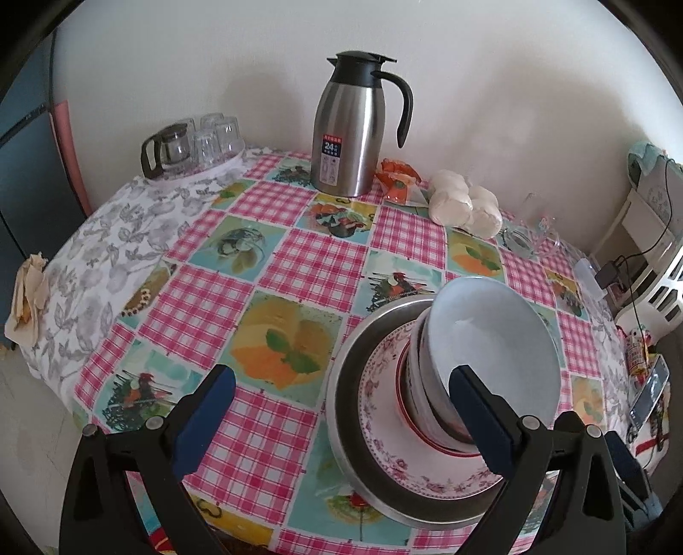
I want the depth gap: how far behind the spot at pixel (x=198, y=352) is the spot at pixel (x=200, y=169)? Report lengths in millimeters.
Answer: 224 mm
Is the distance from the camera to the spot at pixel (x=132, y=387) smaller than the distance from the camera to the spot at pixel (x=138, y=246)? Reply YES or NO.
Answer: YES
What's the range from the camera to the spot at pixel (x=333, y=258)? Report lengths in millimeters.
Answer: 371 mm
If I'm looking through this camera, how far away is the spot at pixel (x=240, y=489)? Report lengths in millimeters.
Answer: 177 mm
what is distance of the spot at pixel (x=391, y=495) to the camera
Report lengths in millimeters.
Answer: 152 mm
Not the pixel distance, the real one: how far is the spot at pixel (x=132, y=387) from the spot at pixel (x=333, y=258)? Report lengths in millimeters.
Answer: 315 mm
